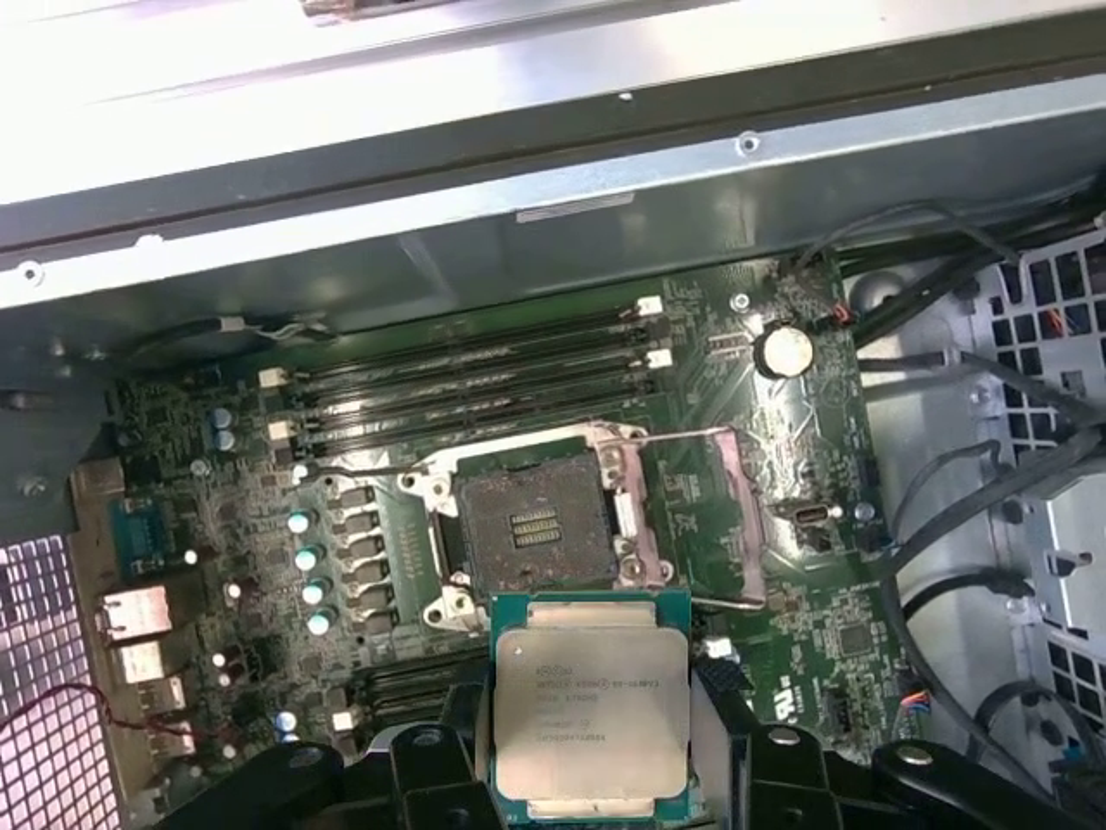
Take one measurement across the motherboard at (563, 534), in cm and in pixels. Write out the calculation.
True size ≈ 31.1 cm
Edge pixels: (112, 580), (880, 503)
Apparent size = sqrt((880 - 112)^2 + (580 - 503)^2) = 772 px
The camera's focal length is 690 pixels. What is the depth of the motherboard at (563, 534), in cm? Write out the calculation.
Depth = focal length * true size / apparent size = 690 * 31.1 / 772 = 27.8 cm
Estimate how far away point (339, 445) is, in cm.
27.8
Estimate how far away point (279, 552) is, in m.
0.28
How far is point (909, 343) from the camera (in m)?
0.30
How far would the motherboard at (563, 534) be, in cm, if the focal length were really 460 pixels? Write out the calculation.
Depth = focal length * true size / apparent size = 460 * 31.1 / 772 = 18.5 cm
